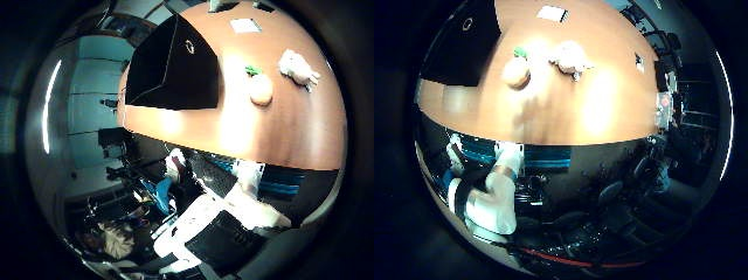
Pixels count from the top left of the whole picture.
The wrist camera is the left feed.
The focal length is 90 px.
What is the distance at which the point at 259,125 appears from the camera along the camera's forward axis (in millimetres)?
262

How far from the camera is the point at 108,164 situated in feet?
8.59

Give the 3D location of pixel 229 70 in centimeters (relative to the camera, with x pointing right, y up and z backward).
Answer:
(18.4, 28.2, -29.0)

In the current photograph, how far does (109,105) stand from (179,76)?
4.33 metres

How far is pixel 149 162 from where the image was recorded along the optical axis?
1133mm

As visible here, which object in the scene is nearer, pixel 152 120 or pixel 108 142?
pixel 152 120

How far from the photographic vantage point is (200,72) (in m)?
0.21

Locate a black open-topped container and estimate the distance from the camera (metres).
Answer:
[170, 70], 0.134 metres

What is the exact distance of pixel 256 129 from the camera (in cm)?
26.8

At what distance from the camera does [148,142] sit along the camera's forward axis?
242.7 cm

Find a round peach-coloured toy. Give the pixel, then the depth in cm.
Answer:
(261,90), 18.1 cm

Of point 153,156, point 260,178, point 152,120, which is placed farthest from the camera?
point 153,156

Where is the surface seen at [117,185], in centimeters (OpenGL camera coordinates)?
(-219.4, -156.5, -213.5)

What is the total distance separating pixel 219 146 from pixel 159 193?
19.55 inches

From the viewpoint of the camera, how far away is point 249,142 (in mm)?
290

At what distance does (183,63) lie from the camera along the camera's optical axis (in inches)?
6.06

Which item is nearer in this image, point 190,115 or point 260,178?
point 260,178

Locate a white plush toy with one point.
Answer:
[298, 67]

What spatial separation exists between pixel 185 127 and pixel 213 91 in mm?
241

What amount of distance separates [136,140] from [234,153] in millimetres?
3374
